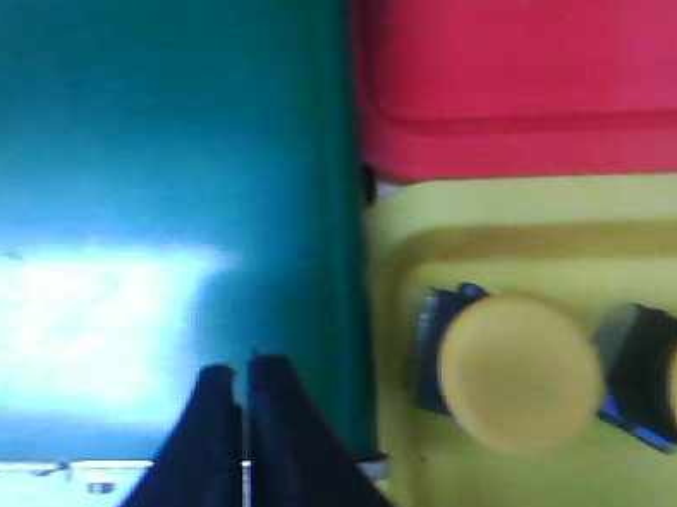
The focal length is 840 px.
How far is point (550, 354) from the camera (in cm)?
20.4
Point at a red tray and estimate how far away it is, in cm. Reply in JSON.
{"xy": [523, 57], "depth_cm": 29.3}
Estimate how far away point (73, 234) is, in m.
0.221
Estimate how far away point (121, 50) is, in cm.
22.6
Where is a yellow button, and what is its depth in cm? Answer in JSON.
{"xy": [523, 380], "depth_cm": 20.4}
